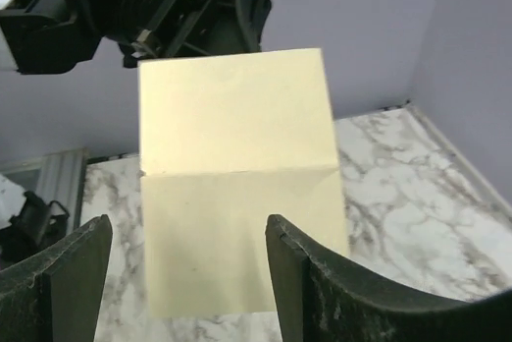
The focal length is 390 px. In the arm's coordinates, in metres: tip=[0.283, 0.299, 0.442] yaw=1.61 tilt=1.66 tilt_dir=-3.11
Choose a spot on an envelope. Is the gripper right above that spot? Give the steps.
Envelope: at (220, 182)
Where the gripper would land: (202, 300)
Gap right in the picture ≈ 0.013 m
Gap up in the picture ≈ 0.047 m
Picture right, in the arm's axes = (cos(yaw), sin(yaw)) = (cos(1.61), sin(1.61)) = (-0.039, 0.999)
Picture up, in the arm's axes = (-sin(yaw), cos(yaw)) = (-0.999, -0.039)
Move = gap right × picture right + gap up × picture up = 0.013 × (-0.039, 0.999) + 0.047 × (-0.999, -0.039) = (-0.047, 0.011) m
Goal = tip + move = (0.283, 0.299) + (-0.047, 0.011) = (0.236, 0.310) m
Distance to move = √((-0.047)² + 0.011²) = 0.048 m
Lined up (within 0.02 m)? 0.048 ≥ 0.02, so no
